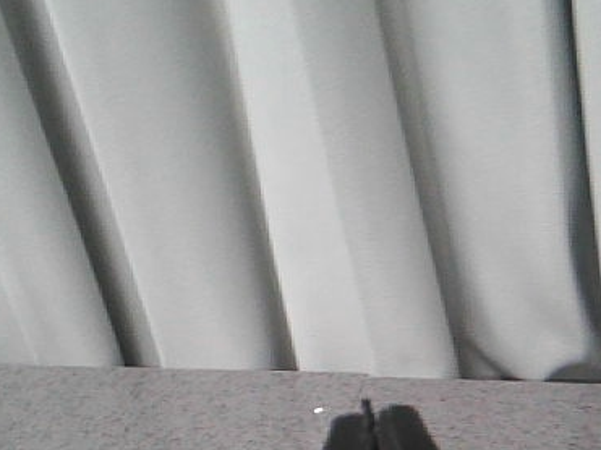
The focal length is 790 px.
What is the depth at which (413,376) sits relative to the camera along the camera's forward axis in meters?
0.586

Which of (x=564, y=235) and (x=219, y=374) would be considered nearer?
(x=564, y=235)

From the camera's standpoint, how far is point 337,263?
56.3 centimetres

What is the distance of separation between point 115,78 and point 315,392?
261 mm

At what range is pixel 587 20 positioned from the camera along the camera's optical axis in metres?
0.454

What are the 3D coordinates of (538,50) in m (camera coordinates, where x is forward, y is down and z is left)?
(0.480, -0.107, -0.146)

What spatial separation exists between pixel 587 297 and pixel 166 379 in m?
0.331

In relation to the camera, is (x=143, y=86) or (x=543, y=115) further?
(x=143, y=86)

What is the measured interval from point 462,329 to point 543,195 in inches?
5.22

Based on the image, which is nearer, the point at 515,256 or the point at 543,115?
the point at 543,115

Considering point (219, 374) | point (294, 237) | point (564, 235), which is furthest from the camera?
point (219, 374)

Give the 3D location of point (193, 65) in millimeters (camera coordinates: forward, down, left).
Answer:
(553, -108, 72)

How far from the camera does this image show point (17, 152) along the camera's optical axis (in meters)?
0.602

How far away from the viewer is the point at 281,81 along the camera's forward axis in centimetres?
51.8

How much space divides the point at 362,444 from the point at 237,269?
514 millimetres

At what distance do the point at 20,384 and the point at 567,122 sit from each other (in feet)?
1.550

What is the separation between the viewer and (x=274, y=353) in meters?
0.641

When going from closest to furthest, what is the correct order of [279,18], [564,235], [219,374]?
[279,18]
[564,235]
[219,374]

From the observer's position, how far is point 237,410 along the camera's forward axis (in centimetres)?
58.5

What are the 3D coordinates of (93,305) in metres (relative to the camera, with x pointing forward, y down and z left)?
(0.661, 0.065, 0.167)

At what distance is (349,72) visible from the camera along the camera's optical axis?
497 millimetres

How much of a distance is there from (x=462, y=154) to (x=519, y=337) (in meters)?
0.154

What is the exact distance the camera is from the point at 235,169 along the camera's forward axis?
0.587 metres
